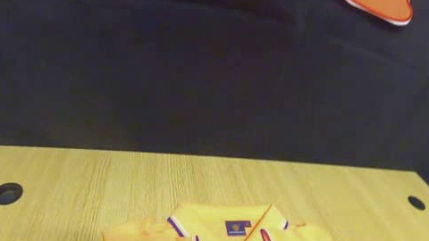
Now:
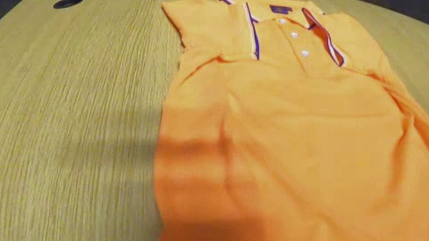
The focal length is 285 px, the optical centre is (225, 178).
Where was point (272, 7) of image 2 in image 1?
[228, 226]
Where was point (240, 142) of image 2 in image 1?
out of view
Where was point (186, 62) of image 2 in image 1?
out of view
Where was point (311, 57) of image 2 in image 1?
out of view
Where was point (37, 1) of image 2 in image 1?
out of view
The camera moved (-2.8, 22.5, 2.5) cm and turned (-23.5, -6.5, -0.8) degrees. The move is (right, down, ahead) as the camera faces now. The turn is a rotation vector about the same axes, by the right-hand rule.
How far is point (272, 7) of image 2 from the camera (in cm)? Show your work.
Match in image 1: (228, 226)
Lens distortion: too large to triangulate
Depth ≈ 39.5 cm
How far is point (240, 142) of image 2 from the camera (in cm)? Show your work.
Match in image 1: out of view, so can't triangulate
Depth ≈ 23.1 cm
